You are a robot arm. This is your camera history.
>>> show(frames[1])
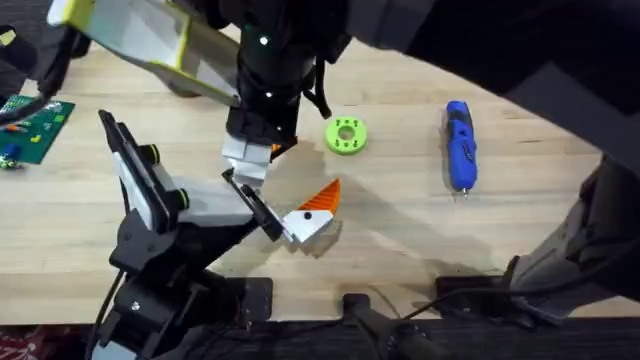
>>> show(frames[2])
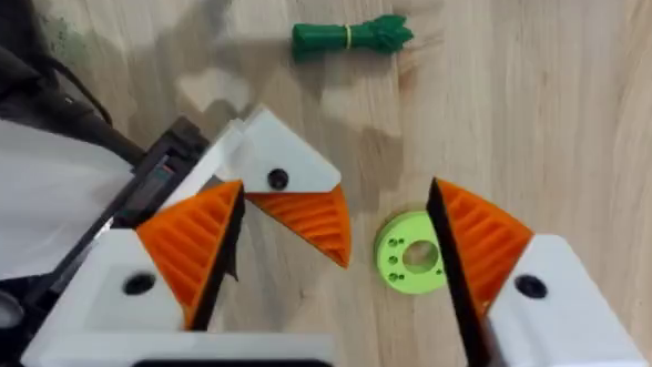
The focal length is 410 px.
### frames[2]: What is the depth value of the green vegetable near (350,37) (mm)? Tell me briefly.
Approximately 337 millimetres.

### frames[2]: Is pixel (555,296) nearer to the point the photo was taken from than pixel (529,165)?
Yes.

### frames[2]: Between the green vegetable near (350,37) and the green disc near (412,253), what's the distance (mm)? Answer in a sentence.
That's roughly 225 millimetres.

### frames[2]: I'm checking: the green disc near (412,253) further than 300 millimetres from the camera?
Yes.

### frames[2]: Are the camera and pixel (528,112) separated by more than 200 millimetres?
Yes.

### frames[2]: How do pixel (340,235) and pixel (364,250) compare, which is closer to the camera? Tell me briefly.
Going with pixel (340,235).

